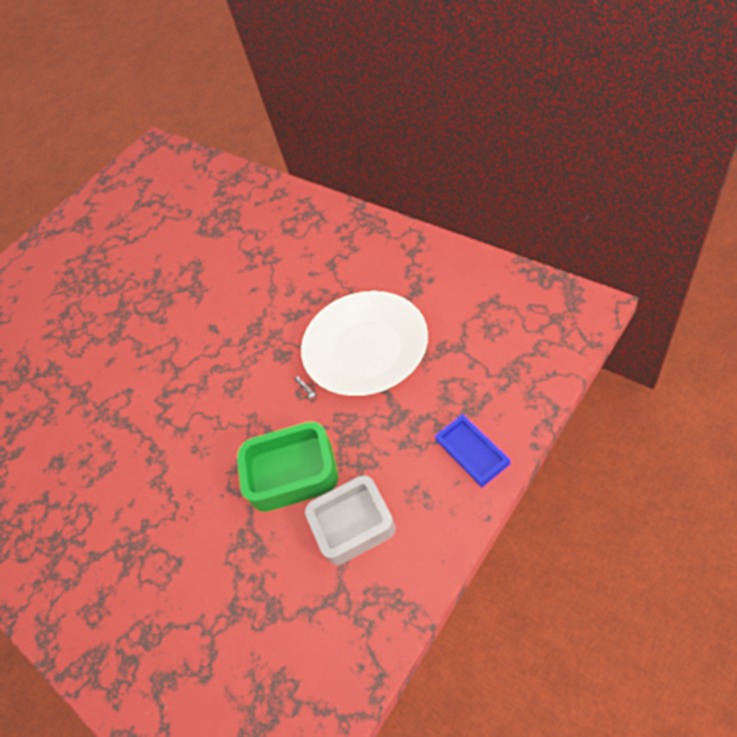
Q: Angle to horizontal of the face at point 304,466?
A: 0 degrees.
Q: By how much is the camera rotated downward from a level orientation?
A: 54 degrees.
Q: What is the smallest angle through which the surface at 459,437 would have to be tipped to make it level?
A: 1 degree.
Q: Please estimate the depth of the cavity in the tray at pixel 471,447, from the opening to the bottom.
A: 0.8 centimetres.
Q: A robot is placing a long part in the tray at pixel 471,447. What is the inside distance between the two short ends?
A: 6.7 centimetres.
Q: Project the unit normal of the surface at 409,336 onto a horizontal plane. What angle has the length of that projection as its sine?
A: 29 degrees.
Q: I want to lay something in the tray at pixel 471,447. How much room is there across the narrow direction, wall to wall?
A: 3.2 centimetres.
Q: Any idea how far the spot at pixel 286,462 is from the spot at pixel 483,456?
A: 22.7 centimetres.
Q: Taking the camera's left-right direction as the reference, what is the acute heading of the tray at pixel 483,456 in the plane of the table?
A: 53 degrees.
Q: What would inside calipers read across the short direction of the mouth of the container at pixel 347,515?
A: 5.1 centimetres.
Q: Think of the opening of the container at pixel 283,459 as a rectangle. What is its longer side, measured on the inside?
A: 8.8 centimetres.
